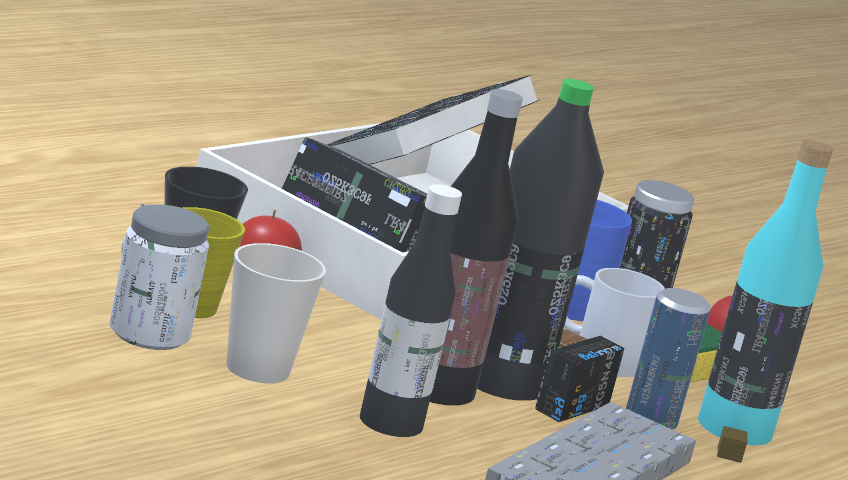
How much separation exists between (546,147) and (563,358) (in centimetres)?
20.3

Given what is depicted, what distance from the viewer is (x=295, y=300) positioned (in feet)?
6.977

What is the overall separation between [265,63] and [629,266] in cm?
76.7

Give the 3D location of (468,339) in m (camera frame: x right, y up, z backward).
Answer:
(0.042, -0.093, -2.184)

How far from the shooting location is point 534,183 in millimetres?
2179

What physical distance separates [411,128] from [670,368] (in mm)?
441

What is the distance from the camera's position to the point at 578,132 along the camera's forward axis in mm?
2178

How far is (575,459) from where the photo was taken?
2.095 metres

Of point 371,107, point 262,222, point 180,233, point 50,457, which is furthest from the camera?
point 371,107

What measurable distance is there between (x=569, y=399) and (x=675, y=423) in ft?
0.372

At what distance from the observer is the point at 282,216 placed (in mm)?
2437

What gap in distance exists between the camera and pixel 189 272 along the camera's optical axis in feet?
7.071

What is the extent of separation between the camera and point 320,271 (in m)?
2.164

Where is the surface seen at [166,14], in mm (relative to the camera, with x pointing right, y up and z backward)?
(-357, 313, -3222)

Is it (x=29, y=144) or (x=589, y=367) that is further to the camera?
(x=29, y=144)

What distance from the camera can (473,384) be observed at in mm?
2214

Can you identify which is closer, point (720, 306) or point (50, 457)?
point (50, 457)
